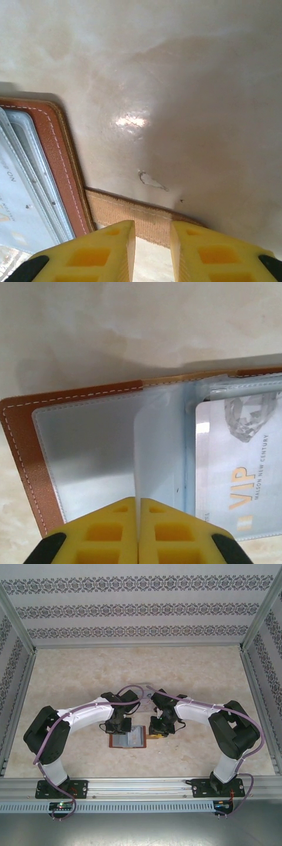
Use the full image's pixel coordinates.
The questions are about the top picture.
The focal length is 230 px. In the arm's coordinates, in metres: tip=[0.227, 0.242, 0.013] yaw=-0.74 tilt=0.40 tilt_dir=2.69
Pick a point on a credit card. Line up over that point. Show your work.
Credit card: at (0, 200)
Spot straight below the gripper: (158, 222)
Error right in the image ≈ -0.080 m
Error up in the image ≈ -0.006 m (measured in the arm's xy plane; from this camera angle, the point appears above the landing spot)
Image right, in the arm's axes = (cos(yaw), sin(yaw)) = (cos(-0.74), sin(-0.74)) = (0.738, -0.674)
Image up, in the arm's axes = (-sin(yaw), cos(yaw)) = (0.674, 0.738)
Move = error right * image right + error up * image up = -0.080 * (0.738, -0.674) + (-0.006) * (0.674, 0.738) = (-0.063, 0.049) m
Goal = tip + move = (0.227, 0.242) + (-0.063, 0.049) = (0.164, 0.291) m
Length of the move = sqrt((-0.063)^2 + 0.049^2) = 0.080 m
Lined up before moving (within 0.02 m)? 0.080 >= 0.02, so no
